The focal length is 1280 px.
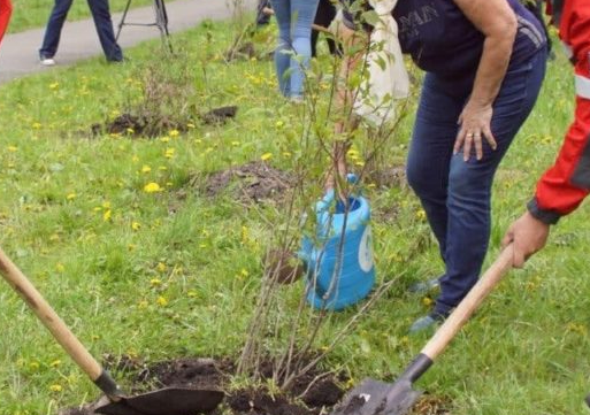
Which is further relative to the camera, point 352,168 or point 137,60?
point 137,60

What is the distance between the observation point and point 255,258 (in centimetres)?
527

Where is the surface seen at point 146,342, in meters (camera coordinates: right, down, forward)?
(-0.53, 0.48, 4.57)

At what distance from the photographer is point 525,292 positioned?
16.6ft

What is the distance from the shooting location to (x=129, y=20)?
16.3m

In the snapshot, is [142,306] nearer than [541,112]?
Yes

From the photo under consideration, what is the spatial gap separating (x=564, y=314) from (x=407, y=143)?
2.38 metres

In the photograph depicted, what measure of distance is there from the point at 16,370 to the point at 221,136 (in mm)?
3667

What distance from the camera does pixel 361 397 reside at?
386 cm

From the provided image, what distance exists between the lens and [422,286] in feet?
16.9

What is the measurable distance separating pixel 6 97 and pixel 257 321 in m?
6.25

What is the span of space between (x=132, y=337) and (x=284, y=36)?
4958 mm

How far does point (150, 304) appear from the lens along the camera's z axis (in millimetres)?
4928

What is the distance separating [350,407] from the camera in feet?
12.6

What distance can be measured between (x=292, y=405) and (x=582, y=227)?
240 cm

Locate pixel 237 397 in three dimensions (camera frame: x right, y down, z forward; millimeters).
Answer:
(-181, 594, 4028)

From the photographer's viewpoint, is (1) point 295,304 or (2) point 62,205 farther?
(2) point 62,205

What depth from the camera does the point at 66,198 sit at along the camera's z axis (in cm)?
651

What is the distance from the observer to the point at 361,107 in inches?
162

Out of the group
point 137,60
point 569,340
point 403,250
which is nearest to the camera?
point 569,340

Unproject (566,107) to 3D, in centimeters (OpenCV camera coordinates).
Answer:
(183, -68, 871)

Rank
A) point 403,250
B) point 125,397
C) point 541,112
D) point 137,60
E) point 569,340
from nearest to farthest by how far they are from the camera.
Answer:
point 125,397
point 569,340
point 403,250
point 541,112
point 137,60

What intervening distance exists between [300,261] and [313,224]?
0.39 m
